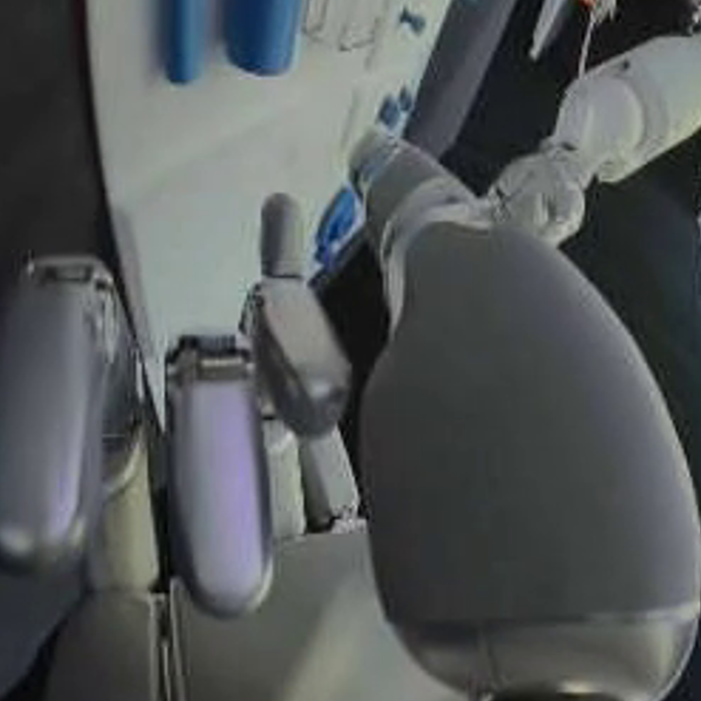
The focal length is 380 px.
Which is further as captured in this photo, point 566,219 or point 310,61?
point 566,219

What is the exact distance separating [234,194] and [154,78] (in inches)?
4.04

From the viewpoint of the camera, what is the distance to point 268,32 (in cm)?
13.6

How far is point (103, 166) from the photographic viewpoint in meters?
0.134

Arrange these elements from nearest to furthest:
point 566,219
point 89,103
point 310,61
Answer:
point 89,103
point 310,61
point 566,219

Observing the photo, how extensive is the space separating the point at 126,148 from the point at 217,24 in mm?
61

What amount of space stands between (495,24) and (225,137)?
0.620 m

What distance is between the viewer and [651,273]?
149.9 cm

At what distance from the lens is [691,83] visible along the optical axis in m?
0.306

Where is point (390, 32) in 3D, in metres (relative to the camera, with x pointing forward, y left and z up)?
(0.272, -0.032, 0.210)

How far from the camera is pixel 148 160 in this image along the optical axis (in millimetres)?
155

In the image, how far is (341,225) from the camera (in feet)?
1.337

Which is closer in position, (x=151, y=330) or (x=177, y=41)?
(x=177, y=41)

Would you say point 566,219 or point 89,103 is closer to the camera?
point 89,103

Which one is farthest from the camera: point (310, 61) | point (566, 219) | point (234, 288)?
point (566, 219)

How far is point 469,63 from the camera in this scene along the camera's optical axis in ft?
1.853

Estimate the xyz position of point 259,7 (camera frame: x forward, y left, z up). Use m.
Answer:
(0.127, 0.038, 0.110)

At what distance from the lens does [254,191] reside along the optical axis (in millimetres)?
253

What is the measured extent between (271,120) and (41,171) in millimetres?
142

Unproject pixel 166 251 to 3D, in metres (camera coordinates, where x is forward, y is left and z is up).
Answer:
(0.205, 0.107, 0.045)

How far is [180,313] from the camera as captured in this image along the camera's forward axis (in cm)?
25.3

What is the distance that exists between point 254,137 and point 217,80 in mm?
53
